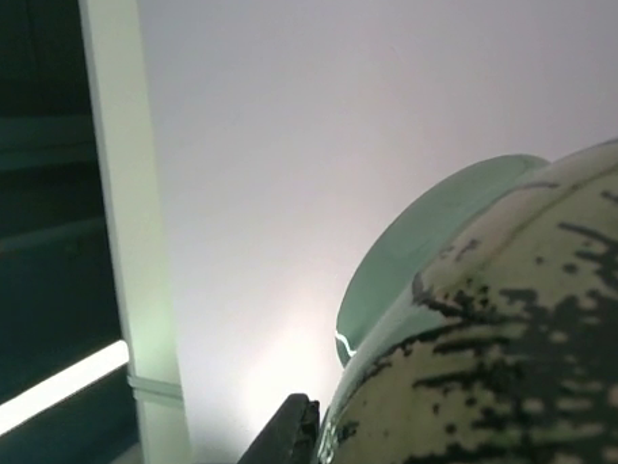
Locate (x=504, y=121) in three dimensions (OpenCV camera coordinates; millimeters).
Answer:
(236, -133, 621)

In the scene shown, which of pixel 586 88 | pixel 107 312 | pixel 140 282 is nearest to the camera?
pixel 586 88

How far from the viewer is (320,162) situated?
2.449ft

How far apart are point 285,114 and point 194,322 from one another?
0.397 metres

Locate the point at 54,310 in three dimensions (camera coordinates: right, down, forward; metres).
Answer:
(-1.262, 0.389, 2.752)

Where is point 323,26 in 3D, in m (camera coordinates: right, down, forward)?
(0.019, -0.270, 0.697)

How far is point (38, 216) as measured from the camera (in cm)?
251.6

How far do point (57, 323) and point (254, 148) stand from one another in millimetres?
2376

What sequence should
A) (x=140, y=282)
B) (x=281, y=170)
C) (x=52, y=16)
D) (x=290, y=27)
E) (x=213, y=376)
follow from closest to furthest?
1. (x=290, y=27)
2. (x=281, y=170)
3. (x=213, y=376)
4. (x=140, y=282)
5. (x=52, y=16)

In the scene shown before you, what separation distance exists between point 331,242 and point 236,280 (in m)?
0.186

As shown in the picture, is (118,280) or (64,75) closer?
(118,280)

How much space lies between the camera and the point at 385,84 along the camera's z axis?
67.8 cm

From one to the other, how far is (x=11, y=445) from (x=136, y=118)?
1.852 meters

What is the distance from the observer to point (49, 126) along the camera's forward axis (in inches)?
98.32

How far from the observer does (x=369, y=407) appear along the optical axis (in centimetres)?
6.8

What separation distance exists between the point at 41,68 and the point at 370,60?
2494 millimetres

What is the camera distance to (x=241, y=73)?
76.9 cm

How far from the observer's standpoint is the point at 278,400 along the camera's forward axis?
886 mm

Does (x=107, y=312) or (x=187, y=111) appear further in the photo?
(x=107, y=312)

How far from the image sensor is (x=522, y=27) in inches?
23.14

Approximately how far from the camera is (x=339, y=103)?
71.3 cm

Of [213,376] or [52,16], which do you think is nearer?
[213,376]

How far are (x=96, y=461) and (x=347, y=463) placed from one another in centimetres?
283.6
